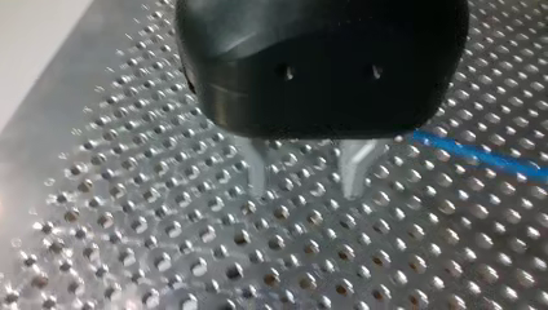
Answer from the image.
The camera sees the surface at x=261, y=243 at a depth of 0.23 m.
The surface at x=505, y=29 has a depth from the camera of 0.34 m.
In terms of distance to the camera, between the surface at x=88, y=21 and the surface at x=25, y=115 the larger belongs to the surface at x=88, y=21.
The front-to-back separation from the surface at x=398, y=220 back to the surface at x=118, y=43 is 0.08 m.
